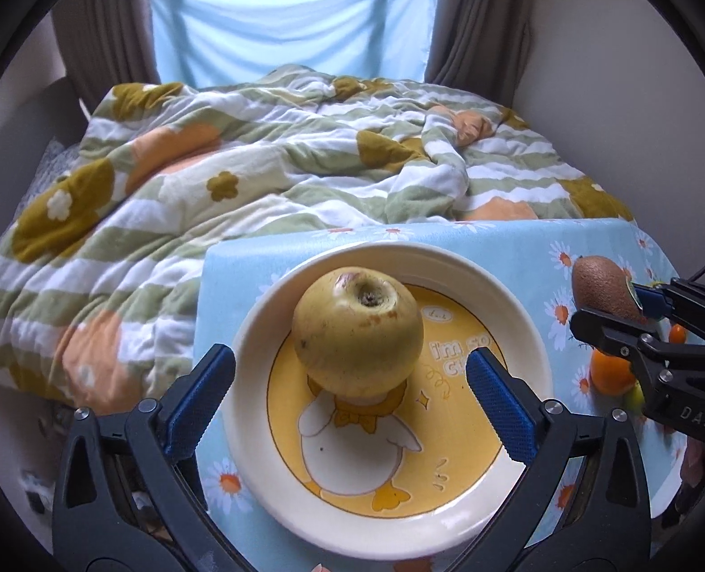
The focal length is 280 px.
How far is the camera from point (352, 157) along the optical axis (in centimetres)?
54.7

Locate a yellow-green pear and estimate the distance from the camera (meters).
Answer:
[357, 331], 0.120 meters

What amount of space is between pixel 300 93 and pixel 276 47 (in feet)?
1.650

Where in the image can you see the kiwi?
(601, 290)

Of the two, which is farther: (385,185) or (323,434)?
(385,185)

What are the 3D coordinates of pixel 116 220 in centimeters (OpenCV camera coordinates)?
(-47.9, -12.3, 39.6)

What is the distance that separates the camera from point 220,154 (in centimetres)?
50.2

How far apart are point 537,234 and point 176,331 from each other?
48.1 centimetres

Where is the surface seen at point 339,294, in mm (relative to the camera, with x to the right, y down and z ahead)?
(-6, 4, 129)

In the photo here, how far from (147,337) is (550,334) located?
52.1 cm

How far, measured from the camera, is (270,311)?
0.159m

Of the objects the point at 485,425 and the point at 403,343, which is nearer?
the point at 403,343

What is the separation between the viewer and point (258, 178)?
19.64 inches

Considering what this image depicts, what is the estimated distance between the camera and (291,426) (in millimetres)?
148

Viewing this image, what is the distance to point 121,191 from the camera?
1.422ft

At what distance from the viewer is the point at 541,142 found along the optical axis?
69.7cm

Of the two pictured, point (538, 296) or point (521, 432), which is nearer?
point (521, 432)

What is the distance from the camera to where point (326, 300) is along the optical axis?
128 mm

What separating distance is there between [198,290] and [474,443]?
0.380 metres

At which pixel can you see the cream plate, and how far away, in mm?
(524, 317), 162 mm
